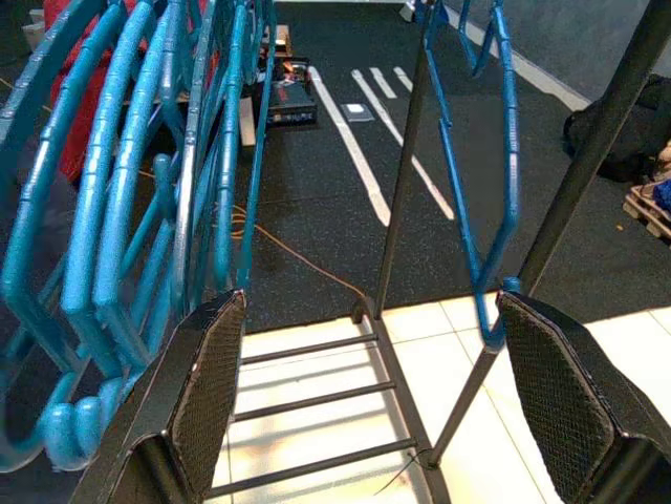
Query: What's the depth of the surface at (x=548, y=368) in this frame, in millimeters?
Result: Roughly 86 millimeters.
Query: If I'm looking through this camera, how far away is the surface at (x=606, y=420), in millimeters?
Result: Roughly 68 millimeters.
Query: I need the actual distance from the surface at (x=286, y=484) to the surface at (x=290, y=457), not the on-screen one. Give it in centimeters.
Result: Roughly 4.6 centimeters.
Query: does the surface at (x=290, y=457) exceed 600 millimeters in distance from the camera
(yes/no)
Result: Yes.
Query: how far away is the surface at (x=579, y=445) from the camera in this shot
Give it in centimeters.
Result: Roughly 7.5 centimeters.
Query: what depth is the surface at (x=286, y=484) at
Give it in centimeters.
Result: Roughly 77.5 centimeters.
